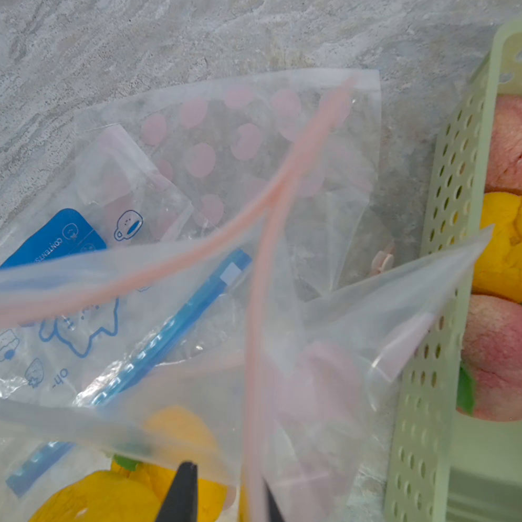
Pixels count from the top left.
the pink zipper strip near (253, 348) along-axis offset from the jaw tips: 147 millimeters
the pink zipper strip near (253, 348) left/right from fingers: 21 millimeters to the right
